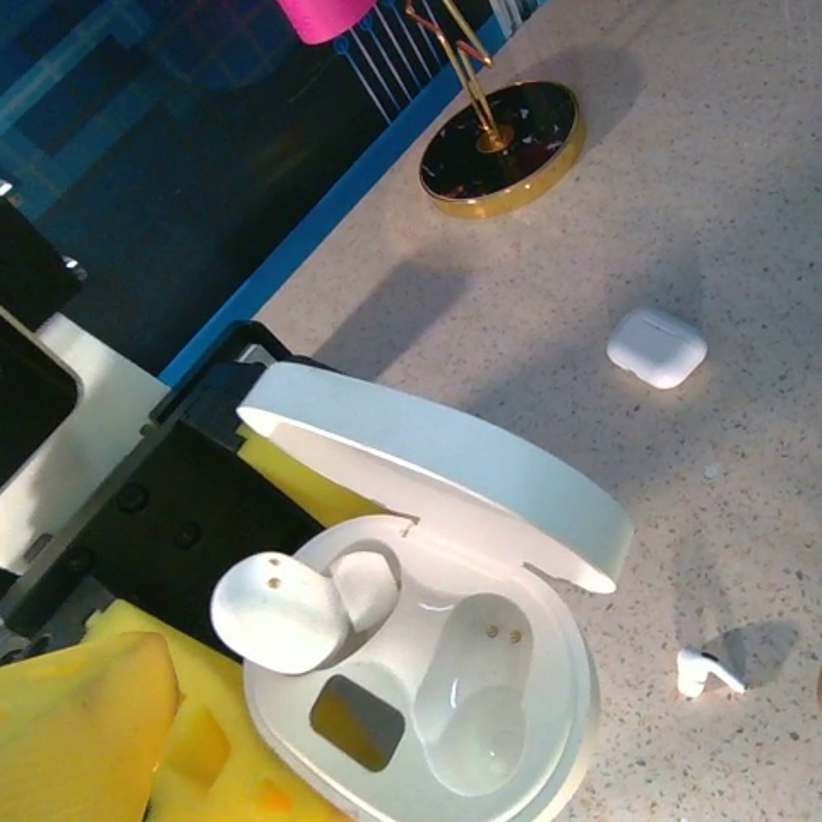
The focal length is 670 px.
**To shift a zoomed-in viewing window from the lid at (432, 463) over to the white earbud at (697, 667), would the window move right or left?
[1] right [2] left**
1

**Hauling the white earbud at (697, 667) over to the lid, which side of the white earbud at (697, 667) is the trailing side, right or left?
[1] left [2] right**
2

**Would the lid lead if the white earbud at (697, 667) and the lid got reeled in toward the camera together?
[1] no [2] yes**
2

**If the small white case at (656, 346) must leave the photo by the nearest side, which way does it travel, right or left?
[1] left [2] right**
2

